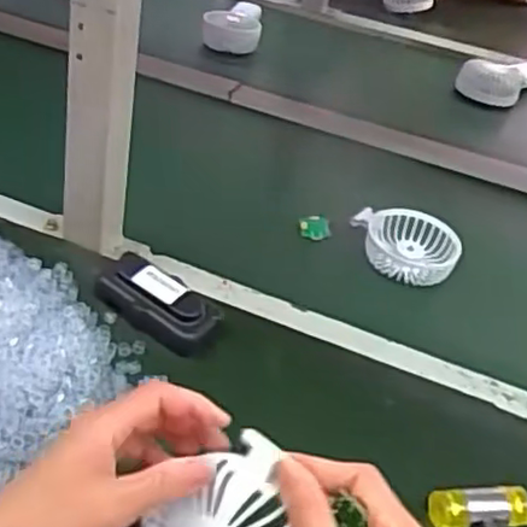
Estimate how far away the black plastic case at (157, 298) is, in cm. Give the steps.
Edges: (104, 271), (213, 339)
Physical size ≈ 10.3 cm
Apparent size = √((213 - 104)² + (339 - 271)²) = 128 px
Focal length ≈ 760 px
Distance = focal length · physical size / apparent size = 760 · 10.3 / 128 = 61.2 cm
